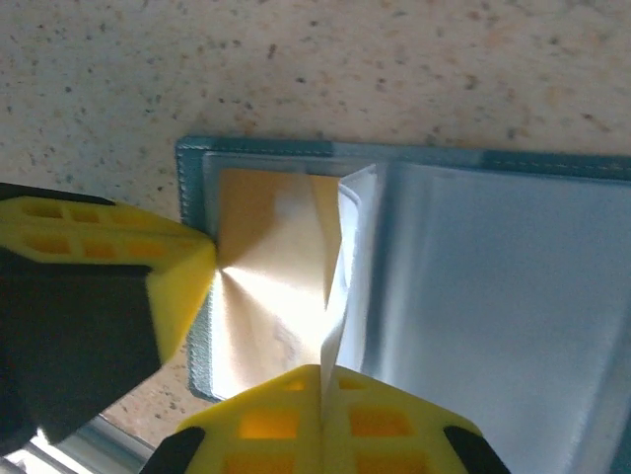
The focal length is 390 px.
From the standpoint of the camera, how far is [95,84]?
0.464 ft

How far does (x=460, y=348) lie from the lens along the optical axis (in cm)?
11.2

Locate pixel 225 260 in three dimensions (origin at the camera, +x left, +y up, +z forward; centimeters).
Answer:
(3.3, -0.7, 14.0)

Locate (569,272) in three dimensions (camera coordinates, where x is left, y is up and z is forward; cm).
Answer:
(-6.6, -0.8, 10.0)

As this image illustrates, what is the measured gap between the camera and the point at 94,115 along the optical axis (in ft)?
0.477

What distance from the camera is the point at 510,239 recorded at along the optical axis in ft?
0.342

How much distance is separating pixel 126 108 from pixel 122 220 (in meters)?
0.046

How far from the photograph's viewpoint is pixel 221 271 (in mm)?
142

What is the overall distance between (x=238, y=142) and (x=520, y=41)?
0.086 metres

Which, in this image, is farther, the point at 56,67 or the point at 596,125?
the point at 56,67

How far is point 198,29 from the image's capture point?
123 millimetres

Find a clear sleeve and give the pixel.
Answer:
[348, 258]

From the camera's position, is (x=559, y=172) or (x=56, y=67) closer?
(x=559, y=172)

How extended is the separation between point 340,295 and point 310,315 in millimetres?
15

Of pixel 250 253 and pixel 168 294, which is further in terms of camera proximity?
pixel 250 253

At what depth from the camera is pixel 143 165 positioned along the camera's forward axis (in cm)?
14.4

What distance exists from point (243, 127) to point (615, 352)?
0.412 ft

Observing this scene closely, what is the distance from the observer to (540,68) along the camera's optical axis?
96 millimetres
